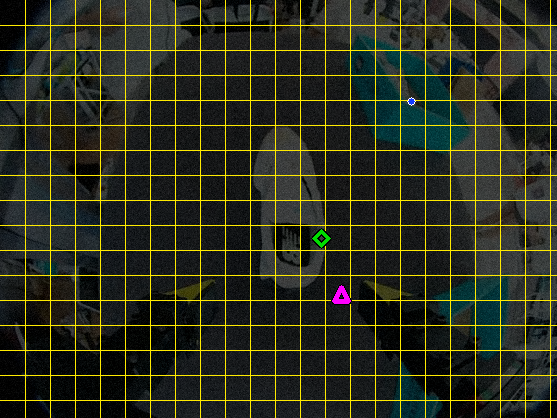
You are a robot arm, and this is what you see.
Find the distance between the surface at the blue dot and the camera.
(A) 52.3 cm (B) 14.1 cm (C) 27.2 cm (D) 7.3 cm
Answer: (A) 52.3 cm
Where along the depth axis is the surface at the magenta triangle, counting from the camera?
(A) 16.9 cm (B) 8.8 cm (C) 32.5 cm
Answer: (C) 32.5 cm
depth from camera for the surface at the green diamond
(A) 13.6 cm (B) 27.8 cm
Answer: (B) 27.8 cm
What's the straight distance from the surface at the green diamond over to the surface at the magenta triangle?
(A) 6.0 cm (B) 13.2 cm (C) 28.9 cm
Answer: (B) 13.2 cm
